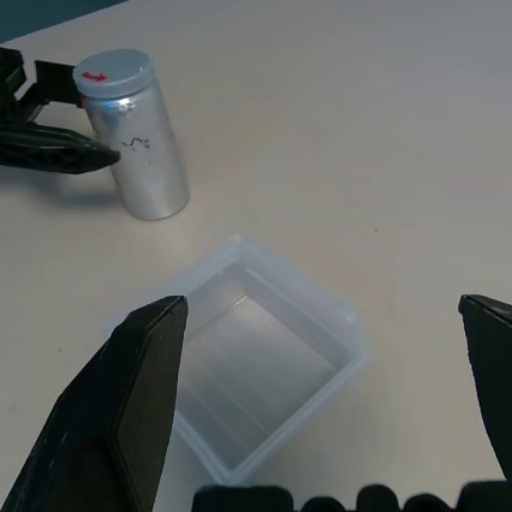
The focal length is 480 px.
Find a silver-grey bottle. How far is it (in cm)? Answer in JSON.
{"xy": [117, 83], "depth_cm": 29.4}
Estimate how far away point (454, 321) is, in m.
0.30
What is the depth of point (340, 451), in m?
0.25
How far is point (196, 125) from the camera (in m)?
0.49
